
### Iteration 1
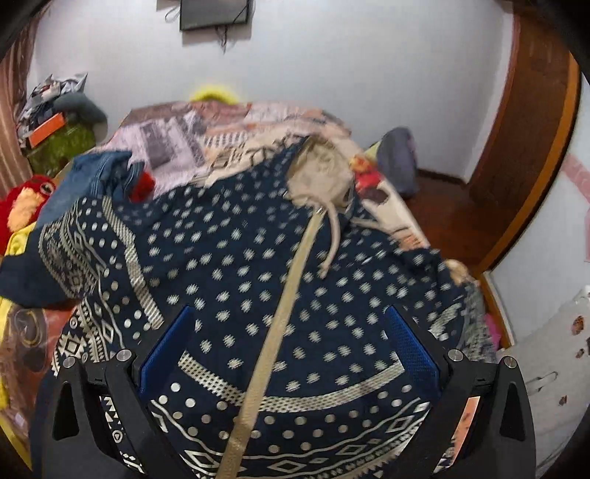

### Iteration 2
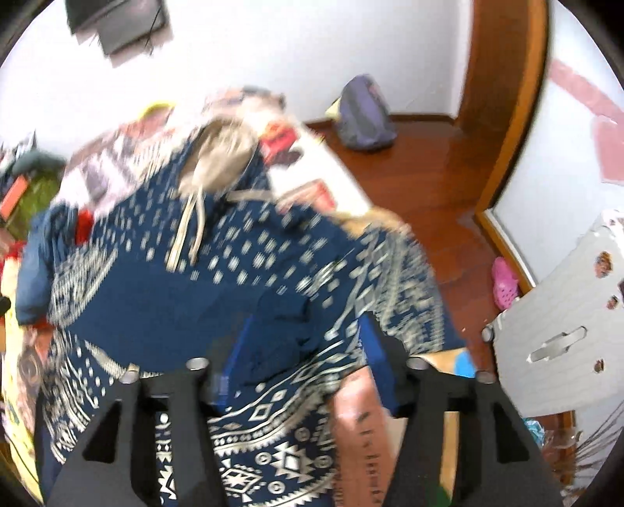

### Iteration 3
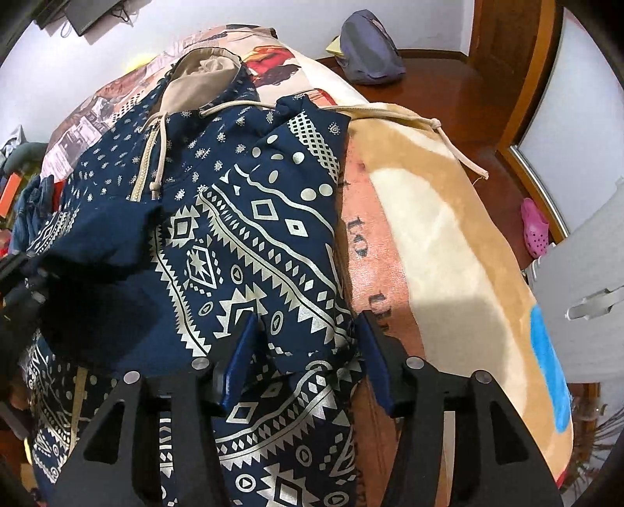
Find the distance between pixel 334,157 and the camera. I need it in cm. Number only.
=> 14.3
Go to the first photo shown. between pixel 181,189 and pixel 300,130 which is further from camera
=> pixel 300,130
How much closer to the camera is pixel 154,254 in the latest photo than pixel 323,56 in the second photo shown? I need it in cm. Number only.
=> 85.8
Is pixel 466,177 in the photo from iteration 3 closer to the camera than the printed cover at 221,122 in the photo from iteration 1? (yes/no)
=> yes
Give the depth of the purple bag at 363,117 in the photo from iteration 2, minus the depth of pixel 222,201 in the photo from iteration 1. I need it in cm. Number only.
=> 85.5
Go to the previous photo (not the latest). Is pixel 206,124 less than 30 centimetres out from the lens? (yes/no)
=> no
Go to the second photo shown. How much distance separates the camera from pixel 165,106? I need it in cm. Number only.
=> 102.2
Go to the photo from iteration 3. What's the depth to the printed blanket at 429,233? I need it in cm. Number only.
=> 12.2
